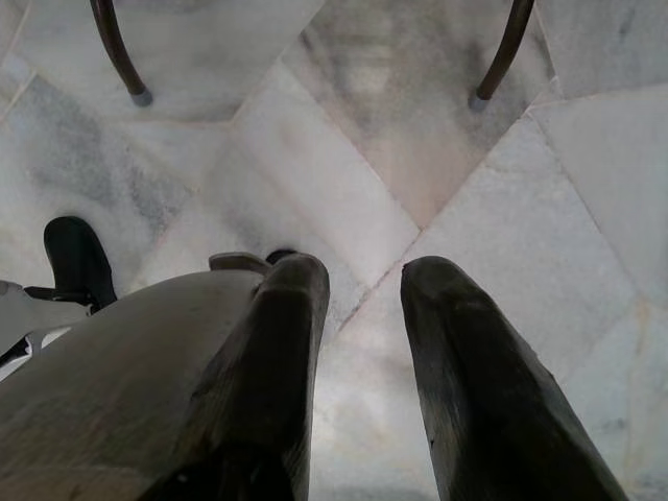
How far back from the lens is pixel (188, 92)?
Options: 192.5 cm | 129.9 cm | 87.7 cm | 59.2 cm
59.2 cm
What is the direct line distance between pixel (634, 215) and pixel (596, 268)?
Options: 9.8 cm | 4.9 cm | 6.9 cm
9.8 cm
What is the distance between the camera and pixel (596, 268)?
Options: 36.1 cm | 64.5 cm
64.5 cm
Say the depth of pixel (40, 63).
Options: 58.2 cm | 32.1 cm
58.2 cm
How far apart are pixel (23, 239) and pixel (593, 184) in real space, point to point?
Options: 23.3 cm | 44.3 cm | 84.2 cm
84.2 cm
